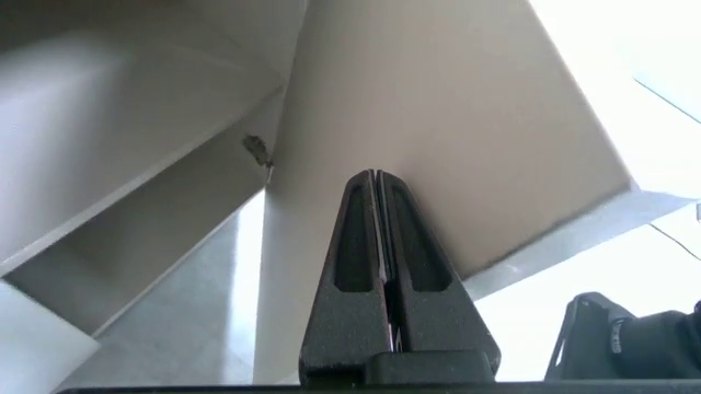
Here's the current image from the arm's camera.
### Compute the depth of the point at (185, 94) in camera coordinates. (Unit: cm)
44.3 cm

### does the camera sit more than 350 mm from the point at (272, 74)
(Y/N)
Y

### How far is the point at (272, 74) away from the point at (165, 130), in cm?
18.0 cm

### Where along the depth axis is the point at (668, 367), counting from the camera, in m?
0.362 m

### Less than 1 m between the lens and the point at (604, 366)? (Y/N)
Y

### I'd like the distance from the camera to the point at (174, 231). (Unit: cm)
60.8 cm

